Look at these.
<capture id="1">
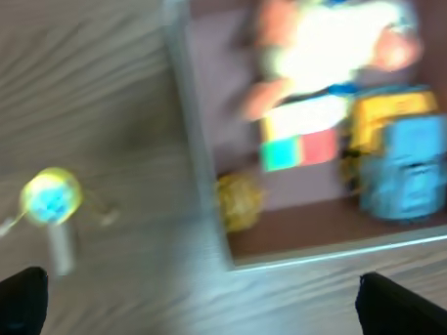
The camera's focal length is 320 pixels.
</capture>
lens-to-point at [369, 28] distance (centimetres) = 23.3
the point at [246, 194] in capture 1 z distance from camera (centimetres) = 26.9
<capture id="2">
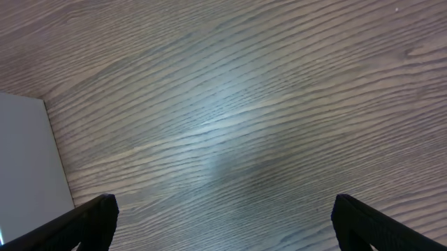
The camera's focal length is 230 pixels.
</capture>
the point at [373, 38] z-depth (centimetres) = 28.3
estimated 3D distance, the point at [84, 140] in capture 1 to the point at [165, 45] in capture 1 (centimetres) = 11.5
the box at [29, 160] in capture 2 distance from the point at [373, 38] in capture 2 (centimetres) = 43.9
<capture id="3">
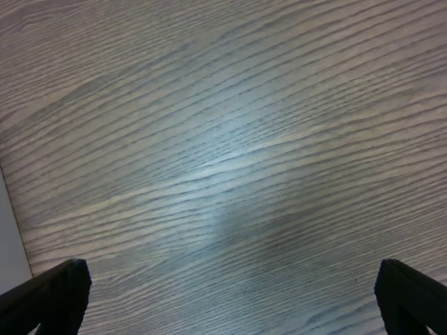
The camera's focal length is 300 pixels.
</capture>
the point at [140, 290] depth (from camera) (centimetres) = 29.2
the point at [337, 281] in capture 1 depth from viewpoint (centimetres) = 35.1
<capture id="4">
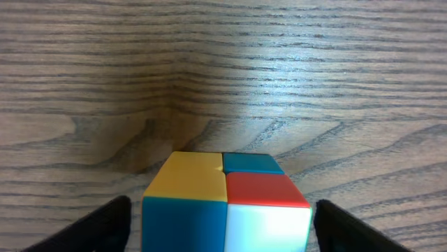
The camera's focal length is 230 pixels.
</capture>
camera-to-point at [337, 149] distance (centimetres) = 11.6
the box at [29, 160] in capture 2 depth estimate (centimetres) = 25.6
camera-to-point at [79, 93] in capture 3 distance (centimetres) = 30.7
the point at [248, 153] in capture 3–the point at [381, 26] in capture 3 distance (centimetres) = 17.7
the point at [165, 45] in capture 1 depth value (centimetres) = 27.4
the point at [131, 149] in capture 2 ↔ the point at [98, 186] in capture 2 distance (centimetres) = 6.6
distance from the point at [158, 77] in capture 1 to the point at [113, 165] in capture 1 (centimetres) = 9.3
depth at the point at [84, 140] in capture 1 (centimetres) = 29.2
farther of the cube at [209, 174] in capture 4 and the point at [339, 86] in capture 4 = point at [339, 86] in capture 4
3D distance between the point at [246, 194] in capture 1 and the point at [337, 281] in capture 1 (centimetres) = 16.7
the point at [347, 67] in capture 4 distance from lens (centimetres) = 10.9
